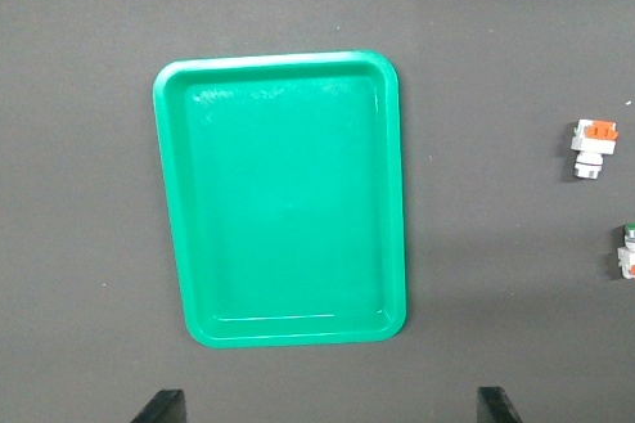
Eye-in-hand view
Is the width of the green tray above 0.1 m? Yes
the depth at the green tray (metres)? 0.569 m
